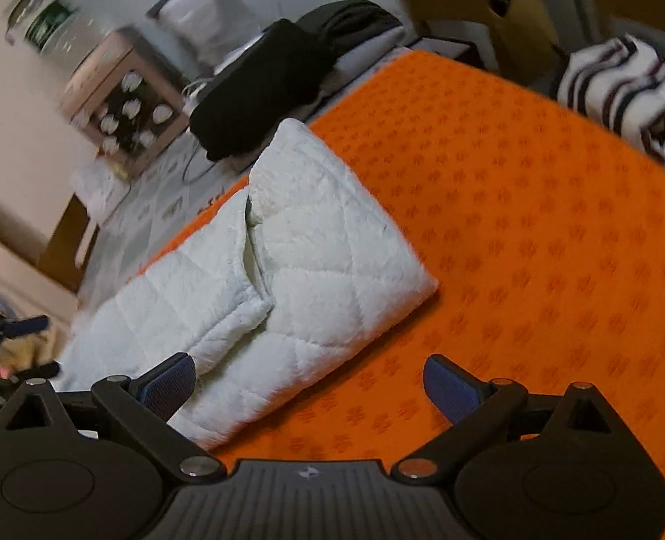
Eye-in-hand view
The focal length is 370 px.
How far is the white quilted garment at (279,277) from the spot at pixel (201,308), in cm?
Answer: 5.9
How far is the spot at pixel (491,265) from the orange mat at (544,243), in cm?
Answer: 3.6
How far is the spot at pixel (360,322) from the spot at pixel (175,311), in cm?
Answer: 14.2
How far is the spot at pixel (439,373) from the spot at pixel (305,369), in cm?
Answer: 10.6
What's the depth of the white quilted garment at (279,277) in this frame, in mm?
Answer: 235
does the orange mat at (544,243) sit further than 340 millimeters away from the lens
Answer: No
